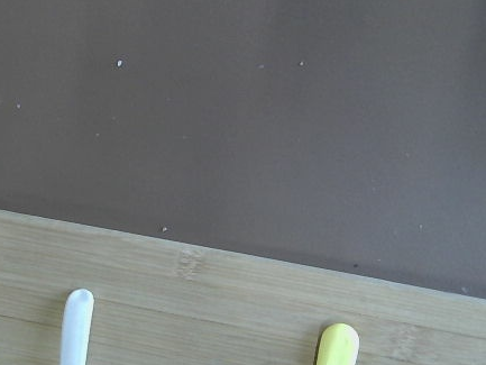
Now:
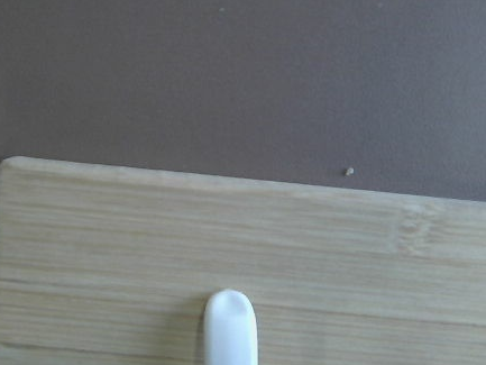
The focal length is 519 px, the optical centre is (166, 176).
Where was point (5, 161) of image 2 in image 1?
out of view
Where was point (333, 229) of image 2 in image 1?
[143, 260]
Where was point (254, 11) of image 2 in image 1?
[114, 136]
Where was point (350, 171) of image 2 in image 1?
[165, 228]
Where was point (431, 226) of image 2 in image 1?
[197, 263]
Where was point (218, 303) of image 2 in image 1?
[74, 295]
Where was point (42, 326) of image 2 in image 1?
out of view
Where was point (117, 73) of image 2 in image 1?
[39, 165]
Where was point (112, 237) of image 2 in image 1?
[24, 254]
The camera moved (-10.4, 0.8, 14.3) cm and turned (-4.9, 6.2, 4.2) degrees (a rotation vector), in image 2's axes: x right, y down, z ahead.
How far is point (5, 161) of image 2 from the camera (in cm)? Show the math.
Same point in image 1: out of view, so can't triangulate
Depth ≈ 17.7 cm
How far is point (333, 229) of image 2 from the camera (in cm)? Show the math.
Same point in image 1: (143, 260)
Lens distortion: small
Without the rotation = (143, 260) rotated by (4.9, -6.2, -4.2) degrees = (91, 219)
Parallax in x = 91 − 333 = -242 px
Pixels from centre = 91 − 166 = -75 px
Depth = (focal length × move right − pixels from centre × move ahead) ÷ parallax = (519 × (-10.4) − (-75) × 14.3) ÷ (-242) = (-5397.6 − (-1072.5)) ÷ (-242) = -4325.1 ÷ (-242) = 17.9 cm
